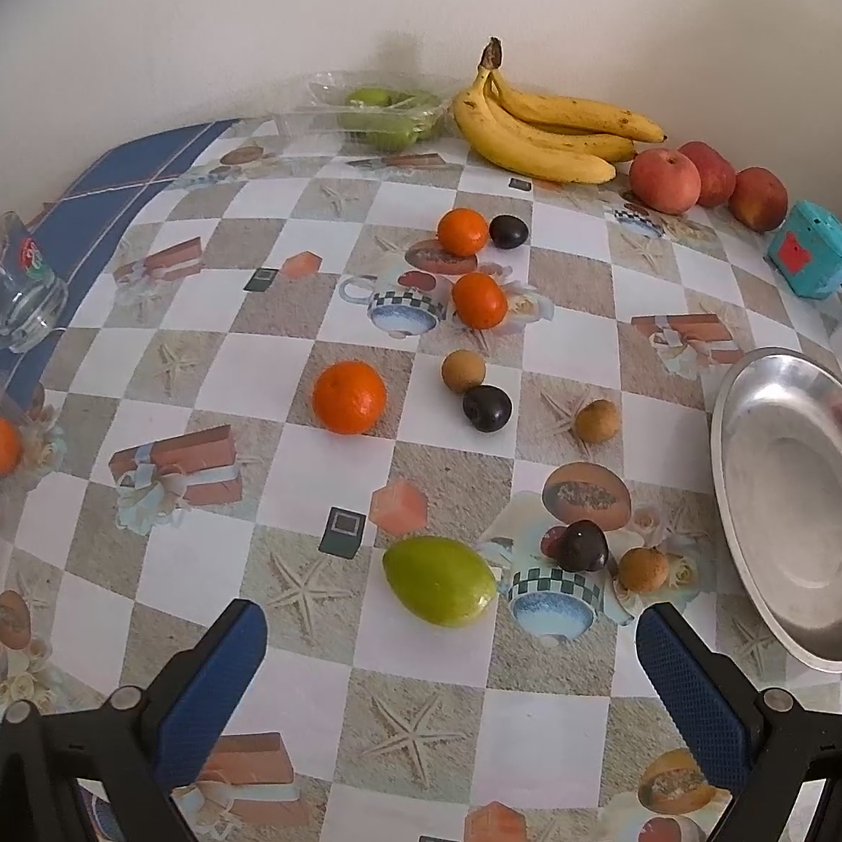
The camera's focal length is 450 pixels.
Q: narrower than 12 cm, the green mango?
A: Yep
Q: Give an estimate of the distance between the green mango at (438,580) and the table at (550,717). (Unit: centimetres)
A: 9.4 cm
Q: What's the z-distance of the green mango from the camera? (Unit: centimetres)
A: 19.1 cm
